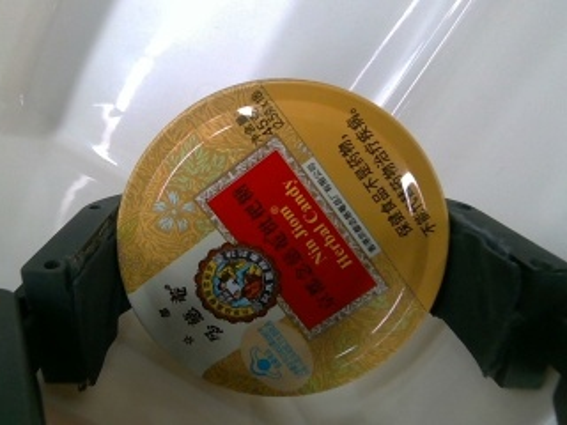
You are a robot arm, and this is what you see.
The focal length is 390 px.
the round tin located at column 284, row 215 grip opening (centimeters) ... 6.0
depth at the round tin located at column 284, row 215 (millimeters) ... 68
